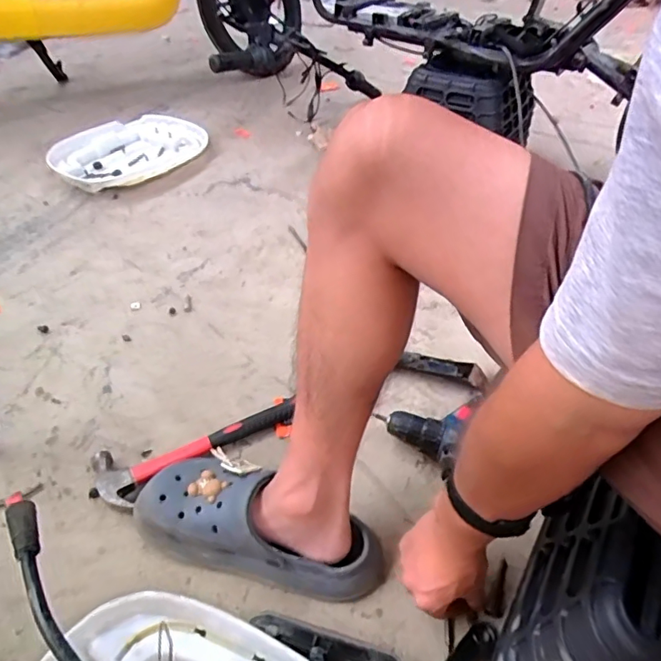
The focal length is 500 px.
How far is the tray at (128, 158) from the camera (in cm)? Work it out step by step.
Endpoints: (53, 172), (202, 127)
True size ~ 36.8 cm
Size in the image = sqrt((202 - 53)**2 + (172 - 127)**2) = 156 px
Depth = focal length * true size / size in the image = 500 * 36.8 / 156 = 117.9 cm
